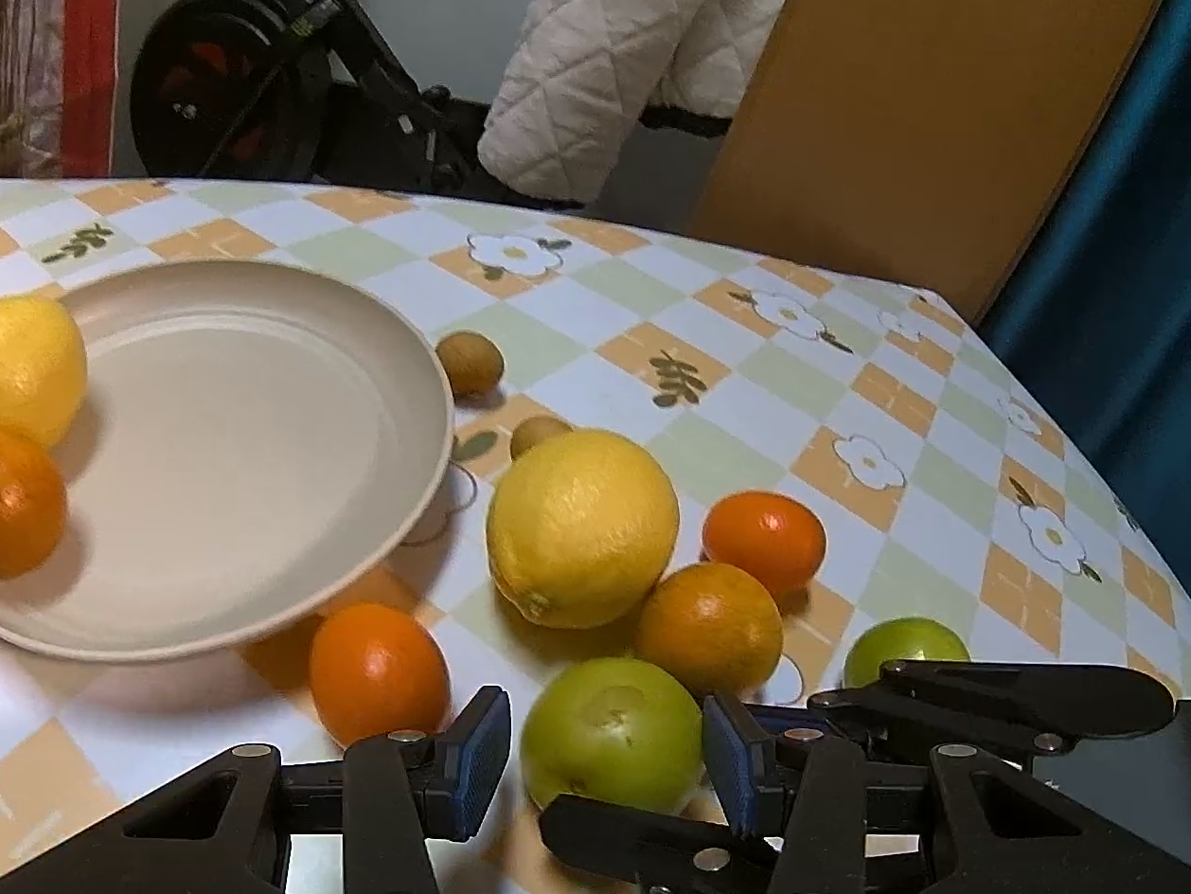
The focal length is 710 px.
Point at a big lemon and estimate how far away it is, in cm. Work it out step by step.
Pixel: (584, 527)
Edge pixels: (583, 428), (583, 630)
Span in pixels = 630 - 428 = 202 px
True span ≈ 6.0 cm
Distance from the camera = focal length · true span / span in pixels = 710 · 6.0 / 202 = 21.1 cm
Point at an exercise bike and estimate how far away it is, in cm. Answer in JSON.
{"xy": [260, 78], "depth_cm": 85.1}
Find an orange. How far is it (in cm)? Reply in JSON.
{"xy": [2, 501], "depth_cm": 14.4}
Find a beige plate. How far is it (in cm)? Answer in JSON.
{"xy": [260, 551], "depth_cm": 20.0}
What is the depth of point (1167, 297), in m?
0.47
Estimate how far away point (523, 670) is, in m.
0.21
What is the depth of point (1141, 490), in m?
0.52
